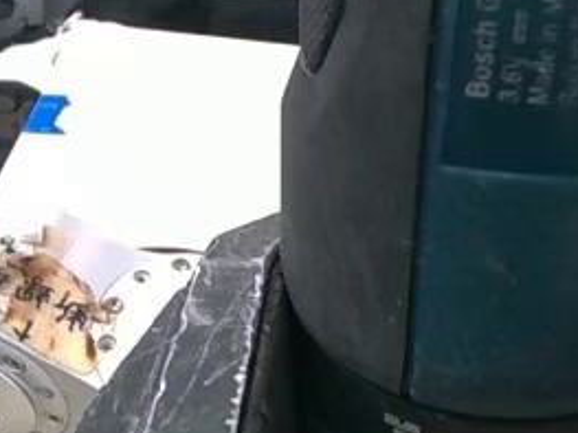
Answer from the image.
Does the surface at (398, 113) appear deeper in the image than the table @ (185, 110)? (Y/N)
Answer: N
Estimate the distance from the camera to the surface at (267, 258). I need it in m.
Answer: About 0.077 m.
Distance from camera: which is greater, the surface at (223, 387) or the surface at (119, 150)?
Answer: The surface at (119, 150) is the more distant one.
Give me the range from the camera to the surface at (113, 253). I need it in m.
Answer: It's roughly 0.265 m from the lens.
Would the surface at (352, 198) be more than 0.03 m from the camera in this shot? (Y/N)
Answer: Y
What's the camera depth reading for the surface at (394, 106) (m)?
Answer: 0.059 m from the camera.
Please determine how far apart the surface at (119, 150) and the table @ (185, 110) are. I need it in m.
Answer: Roughly 0.059 m in a straight line.
